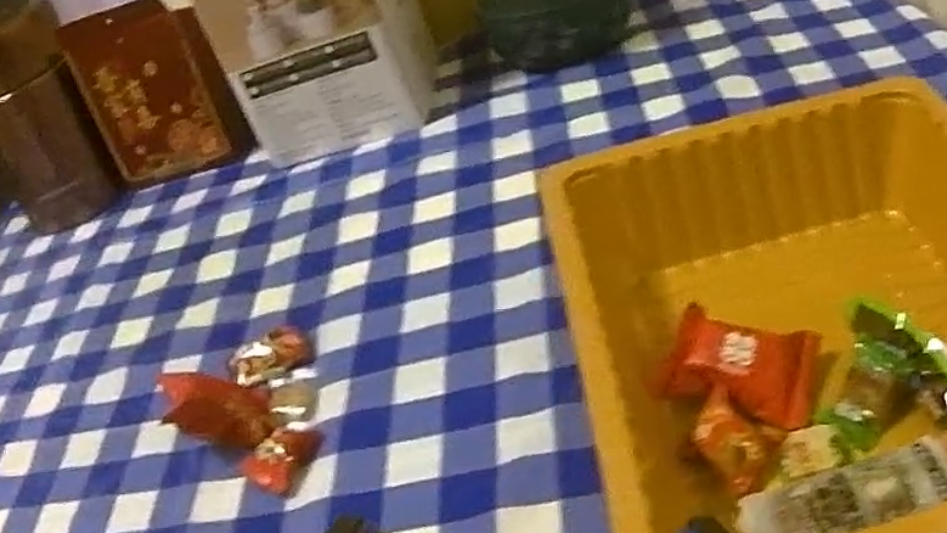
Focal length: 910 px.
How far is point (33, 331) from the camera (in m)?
0.626
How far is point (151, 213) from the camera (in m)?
0.717
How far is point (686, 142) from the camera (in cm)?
45.6
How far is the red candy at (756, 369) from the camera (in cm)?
39.9
